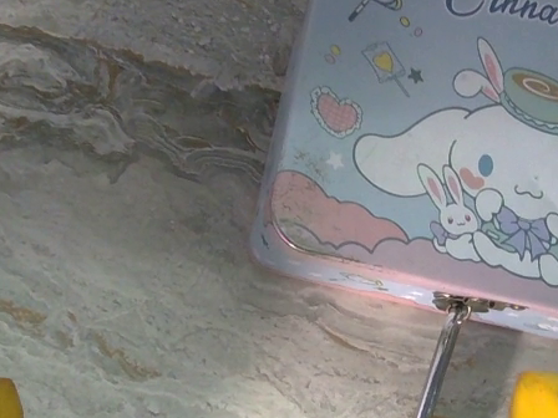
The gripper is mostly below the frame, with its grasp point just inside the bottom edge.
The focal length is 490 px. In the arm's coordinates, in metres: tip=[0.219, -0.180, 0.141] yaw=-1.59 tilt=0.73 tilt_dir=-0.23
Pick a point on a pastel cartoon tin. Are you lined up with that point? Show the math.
Pastel cartoon tin: at (457, 153)
Where the gripper would land if lowered straight down: (210, 374)
Gap right in the picture ~ 0.080 m
Gap up in the picture ~ 0.077 m
Picture right, in the arm's axes = (cos(yaw), sin(yaw)) = (cos(-1.59), sin(-1.59)) = (-0.019, -1.000)
Picture up, in the arm's axes = (-sin(yaw), cos(yaw)) = (1.000, -0.019)
Move = gap right * picture right + gap up * picture up = 0.080 * (-0.019, -1.000) + 0.077 * (1.000, -0.019) = (0.075, -0.081) m
Target = tip + move = (0.219, -0.180) + (0.075, -0.081) = (0.294, -0.261) m
Length of the move = sqrt(0.075**2 + (-0.081)**2) = 0.110 m
Lined up (within 0.02 m)? 0.110 >= 0.02, so no
